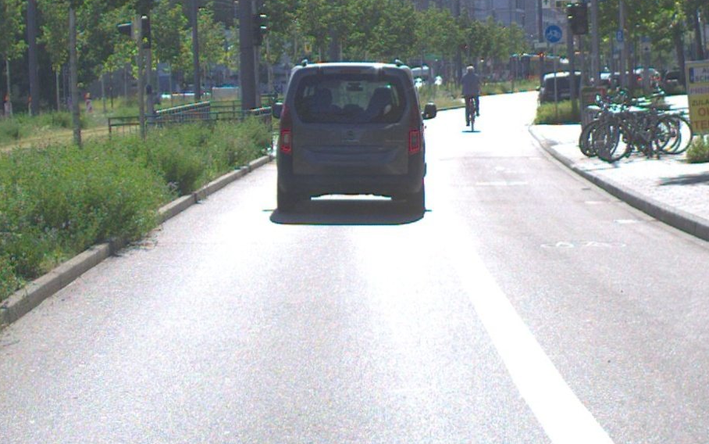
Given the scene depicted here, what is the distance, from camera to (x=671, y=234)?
2653cm

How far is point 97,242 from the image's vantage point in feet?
76.3

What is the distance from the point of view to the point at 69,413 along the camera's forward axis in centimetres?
1258

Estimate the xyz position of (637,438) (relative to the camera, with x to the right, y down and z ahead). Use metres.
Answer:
(1.22, 0.93, 11.58)

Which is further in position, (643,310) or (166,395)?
(643,310)

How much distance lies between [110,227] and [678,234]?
6.33 metres

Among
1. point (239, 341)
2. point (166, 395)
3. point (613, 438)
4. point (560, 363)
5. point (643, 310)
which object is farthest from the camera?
point (643, 310)

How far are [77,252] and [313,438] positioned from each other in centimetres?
1148

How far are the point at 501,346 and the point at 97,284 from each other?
17.6 ft

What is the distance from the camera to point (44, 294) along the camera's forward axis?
18.0 meters

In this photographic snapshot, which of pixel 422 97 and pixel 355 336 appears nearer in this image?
pixel 355 336

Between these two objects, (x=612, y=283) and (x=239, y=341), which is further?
(x=612, y=283)

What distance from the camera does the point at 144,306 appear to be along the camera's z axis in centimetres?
1857

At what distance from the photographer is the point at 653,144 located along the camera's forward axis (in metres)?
46.4

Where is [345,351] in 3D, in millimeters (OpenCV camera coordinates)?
(-53, 735, 15383)

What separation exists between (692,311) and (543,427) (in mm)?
5794

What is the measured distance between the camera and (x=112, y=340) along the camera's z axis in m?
16.1

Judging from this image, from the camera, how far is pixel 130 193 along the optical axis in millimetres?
24512

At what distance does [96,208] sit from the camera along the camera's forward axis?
941 inches

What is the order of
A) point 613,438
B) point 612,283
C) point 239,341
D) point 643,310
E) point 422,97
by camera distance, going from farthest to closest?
1. point 422,97
2. point 612,283
3. point 643,310
4. point 239,341
5. point 613,438

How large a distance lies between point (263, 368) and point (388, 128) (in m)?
16.9

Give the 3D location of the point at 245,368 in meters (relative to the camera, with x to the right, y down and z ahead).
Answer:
(-0.59, 0.79, 14.50)

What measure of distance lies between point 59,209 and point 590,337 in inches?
335
